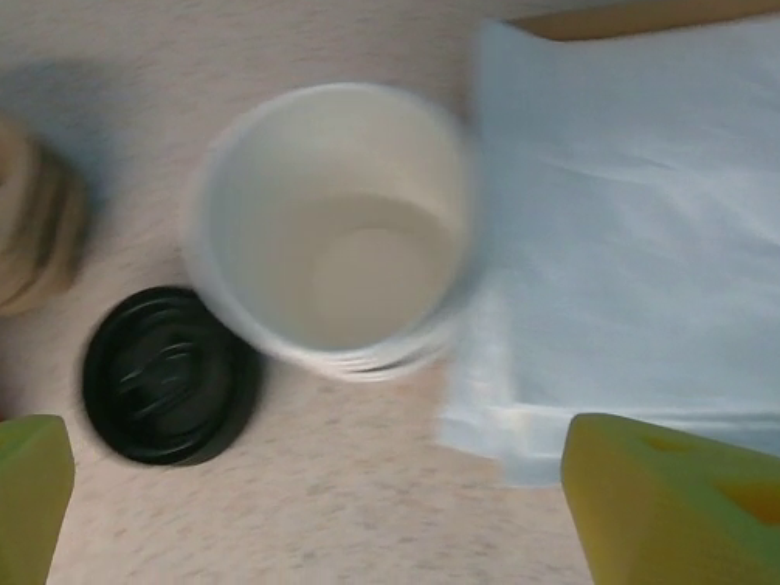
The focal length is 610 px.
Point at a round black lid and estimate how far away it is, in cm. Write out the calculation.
Pixel: (171, 382)
Edge pixels: (102, 323), (230, 444)
Apparent span = sqrt((230 - 102)**2 + (444 - 323)**2) = 176 px
Actual span ~ 9.2 cm
Distance from the camera = focal length * actual span / apparent span = 610 * 9.2 / 176 = 31.9 cm
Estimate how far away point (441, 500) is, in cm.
30.9
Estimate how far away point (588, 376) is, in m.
0.256
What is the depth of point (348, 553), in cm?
31.0
